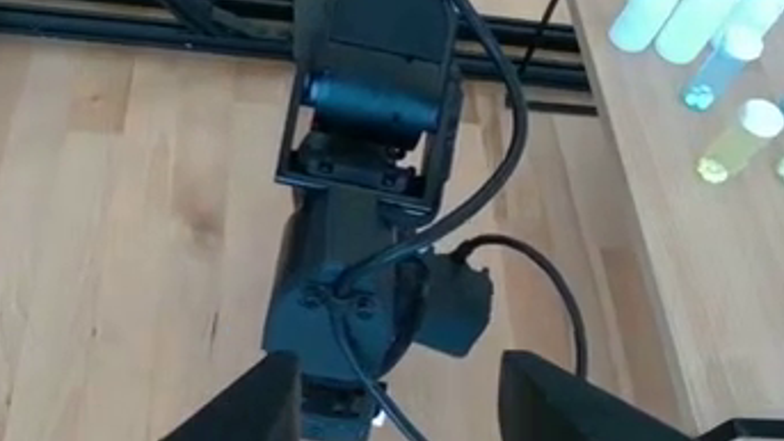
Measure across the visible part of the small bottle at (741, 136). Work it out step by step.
Physical size: about 6.4 cm
Edge pixels: (702, 177), (773, 105)
Size in the image = sqrt((773 - 702)^2 + (177 - 105)^2) = 101 px
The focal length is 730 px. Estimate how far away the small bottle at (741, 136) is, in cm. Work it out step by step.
Distance from the camera = focal length * physical size / size in the image = 730 * 6.4 / 101 = 46.3 cm
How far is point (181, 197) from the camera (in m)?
0.62
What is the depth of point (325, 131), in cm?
36.0
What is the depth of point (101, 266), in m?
0.57
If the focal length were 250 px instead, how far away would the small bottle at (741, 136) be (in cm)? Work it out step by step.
Distance from the camera = focal length * physical size / size in the image = 250 * 6.4 / 101 = 15.8 cm
